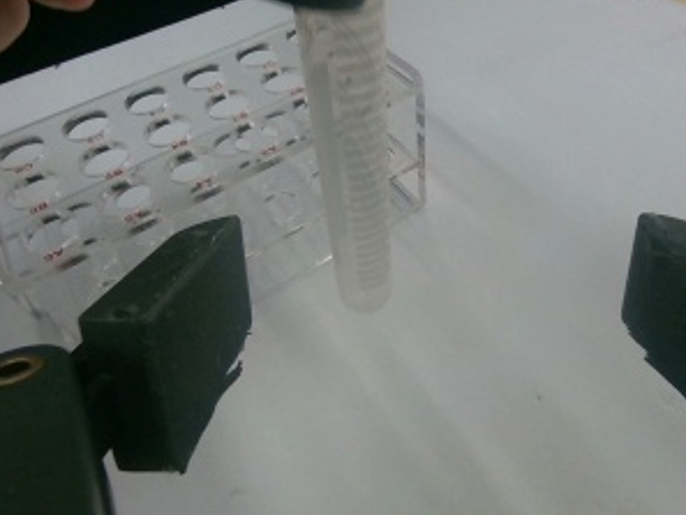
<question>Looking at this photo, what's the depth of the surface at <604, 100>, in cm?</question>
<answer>27.1 cm or so.</answer>
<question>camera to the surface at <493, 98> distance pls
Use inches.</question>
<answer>That's 11.2 in.</answer>
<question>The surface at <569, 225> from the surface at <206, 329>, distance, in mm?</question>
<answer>It comes to 190 mm.</answer>
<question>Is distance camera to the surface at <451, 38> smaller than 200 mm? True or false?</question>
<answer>False</answer>
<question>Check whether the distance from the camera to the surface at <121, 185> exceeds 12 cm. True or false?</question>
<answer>True</answer>
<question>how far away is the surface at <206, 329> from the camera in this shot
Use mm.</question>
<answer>The depth is 85 mm.</answer>
